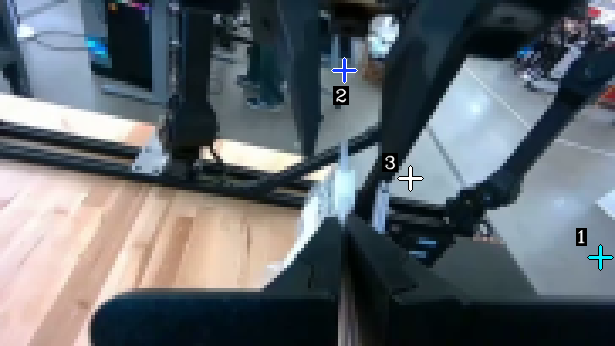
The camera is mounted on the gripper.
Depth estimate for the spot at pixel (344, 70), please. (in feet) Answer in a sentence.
Along the camera's viewing axis, the spot at pixel (344, 70) is 11.5 ft out.
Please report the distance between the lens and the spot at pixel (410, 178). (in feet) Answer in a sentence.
Along the camera's viewing axis, the spot at pixel (410, 178) is 7.5 ft out.
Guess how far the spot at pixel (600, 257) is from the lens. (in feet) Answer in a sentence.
The camera sees the spot at pixel (600, 257) at a depth of 7.4 ft.
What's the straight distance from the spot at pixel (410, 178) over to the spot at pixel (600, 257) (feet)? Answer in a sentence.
From the spot at pixel (410, 178) to the spot at pixel (600, 257) it is 4.9 ft.
